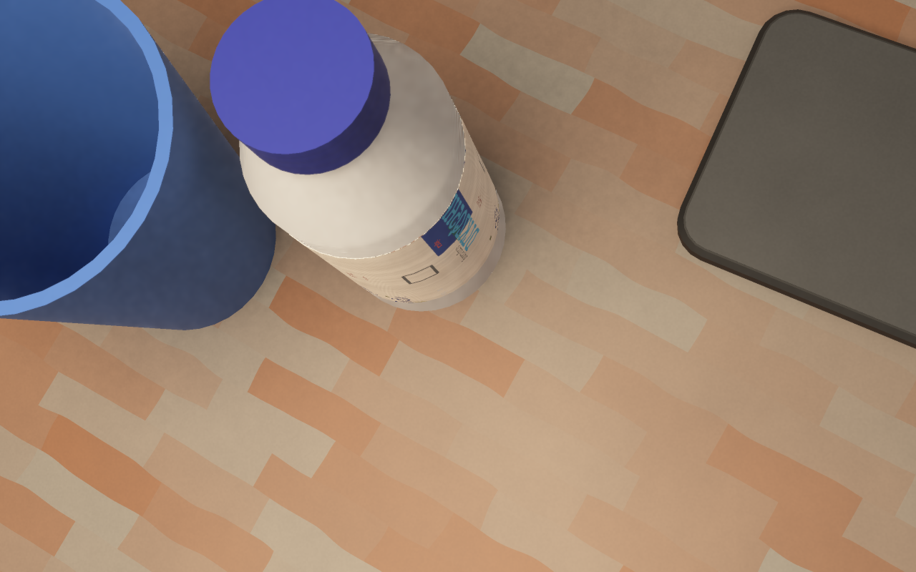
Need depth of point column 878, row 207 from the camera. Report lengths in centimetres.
28.7

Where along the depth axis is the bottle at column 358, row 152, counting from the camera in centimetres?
20.3

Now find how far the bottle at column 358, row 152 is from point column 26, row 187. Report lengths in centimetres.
12.7

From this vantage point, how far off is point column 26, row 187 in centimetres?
28.9

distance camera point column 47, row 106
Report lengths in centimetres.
28.1

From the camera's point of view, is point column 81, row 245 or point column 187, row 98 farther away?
point column 81, row 245

